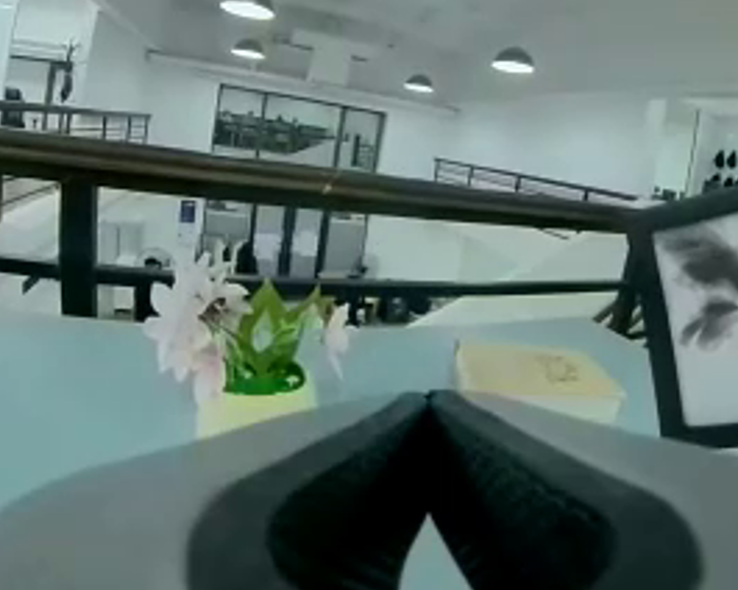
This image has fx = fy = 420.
Q: Give me the depth of pixel x=577, y=70.
(a) 7.93 meters
(b) 4.23 meters
(c) 2.25 meters
A: (b) 4.23 meters
Q: Which is farther away in this picture, pixel x=561, y=126 or pixel x=424, y=126?
(a) pixel x=424, y=126
(b) pixel x=561, y=126
A: (a) pixel x=424, y=126
Q: Depth comparison between pixel x=76, y=143 and pixel x=394, y=15: which is farther?
(a) pixel x=76, y=143
(b) pixel x=394, y=15
A: (b) pixel x=394, y=15
Q: Relative to the camera, is pixel x=430, y=20 nearer than pixel x=369, y=377?
(a) No
(b) Yes
A: (a) No
